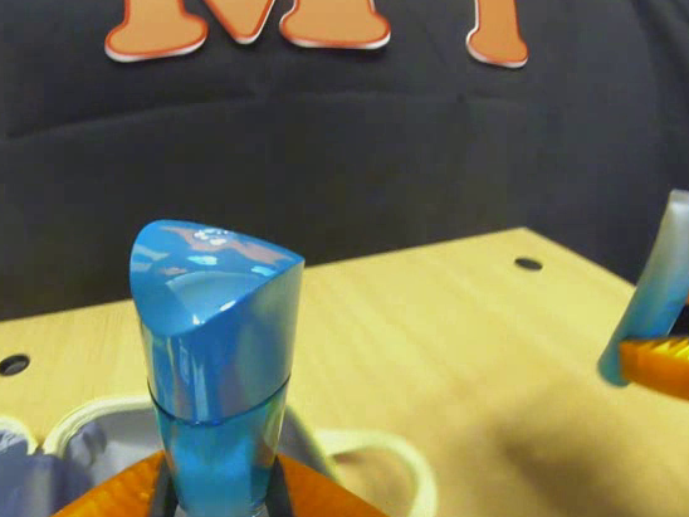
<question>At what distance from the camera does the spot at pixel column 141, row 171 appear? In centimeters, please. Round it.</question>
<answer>That's 47 centimeters.</answer>
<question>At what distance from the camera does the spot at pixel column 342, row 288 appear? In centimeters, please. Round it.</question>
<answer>That's 66 centimeters.</answer>
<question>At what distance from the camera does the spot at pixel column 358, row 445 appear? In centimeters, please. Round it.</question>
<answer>That's 31 centimeters.</answer>
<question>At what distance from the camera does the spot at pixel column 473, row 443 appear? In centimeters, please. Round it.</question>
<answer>That's 37 centimeters.</answer>
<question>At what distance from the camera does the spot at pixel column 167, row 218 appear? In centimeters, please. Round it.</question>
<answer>That's 53 centimeters.</answer>
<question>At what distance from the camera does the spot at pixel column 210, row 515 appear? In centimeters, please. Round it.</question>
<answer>That's 11 centimeters.</answer>
